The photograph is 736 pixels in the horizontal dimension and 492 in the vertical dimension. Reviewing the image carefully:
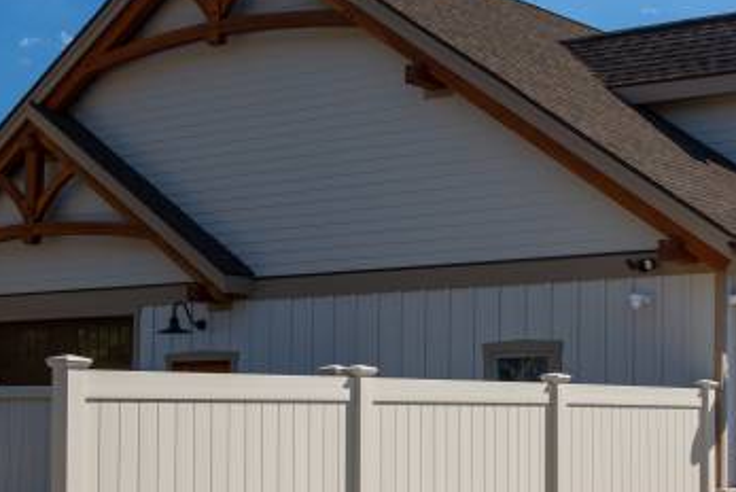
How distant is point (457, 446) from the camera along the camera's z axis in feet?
35.1

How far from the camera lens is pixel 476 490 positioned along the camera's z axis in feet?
35.6

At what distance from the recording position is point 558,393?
38.2 ft

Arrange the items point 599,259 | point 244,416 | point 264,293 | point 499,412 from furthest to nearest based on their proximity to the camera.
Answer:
point 264,293 > point 599,259 > point 499,412 > point 244,416

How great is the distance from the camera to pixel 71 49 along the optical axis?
1956 cm

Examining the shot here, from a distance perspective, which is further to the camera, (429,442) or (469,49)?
(469,49)

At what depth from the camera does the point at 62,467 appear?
26.8 ft

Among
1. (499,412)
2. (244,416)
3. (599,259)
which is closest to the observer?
(244,416)

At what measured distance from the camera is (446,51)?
15.8 m

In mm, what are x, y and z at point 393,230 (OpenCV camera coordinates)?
(270, -166, 16633)

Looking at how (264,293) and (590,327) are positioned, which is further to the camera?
(264,293)

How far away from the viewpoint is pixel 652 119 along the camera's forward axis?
17.5 meters

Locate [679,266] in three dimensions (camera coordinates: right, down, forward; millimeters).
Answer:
(2820, 177, 14159)

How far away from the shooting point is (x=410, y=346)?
16349 mm

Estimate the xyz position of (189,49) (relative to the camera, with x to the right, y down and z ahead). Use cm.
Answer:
(-206, -228, 1883)

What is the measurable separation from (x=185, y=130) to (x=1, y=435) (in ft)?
28.2

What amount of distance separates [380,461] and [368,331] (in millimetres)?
6715

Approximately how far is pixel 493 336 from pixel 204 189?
14.8 ft

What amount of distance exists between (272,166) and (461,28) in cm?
264

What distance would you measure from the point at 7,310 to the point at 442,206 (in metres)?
6.41

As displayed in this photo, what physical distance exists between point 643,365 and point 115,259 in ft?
23.3

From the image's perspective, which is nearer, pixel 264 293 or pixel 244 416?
pixel 244 416

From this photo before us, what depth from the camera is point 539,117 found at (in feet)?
49.0
